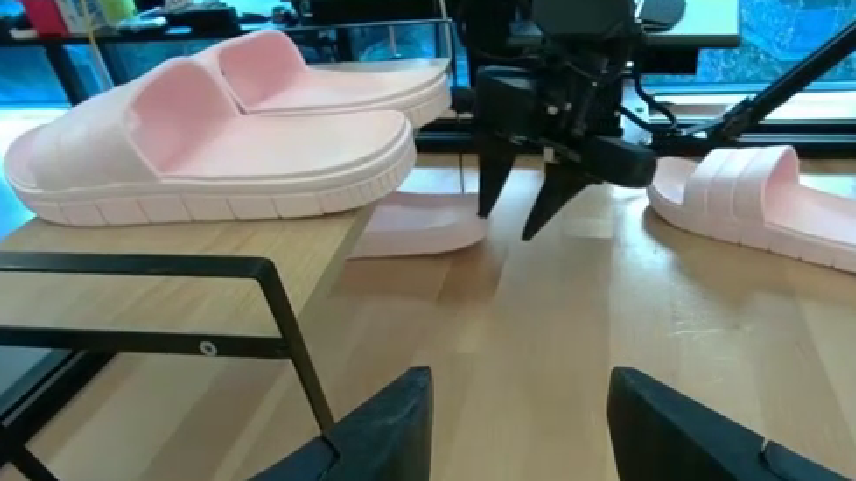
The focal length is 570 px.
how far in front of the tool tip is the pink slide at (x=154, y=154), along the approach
About 20.3 cm
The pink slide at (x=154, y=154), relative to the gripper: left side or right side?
Left
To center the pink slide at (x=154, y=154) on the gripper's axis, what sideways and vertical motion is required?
Left 17.0 cm; up 2.6 cm
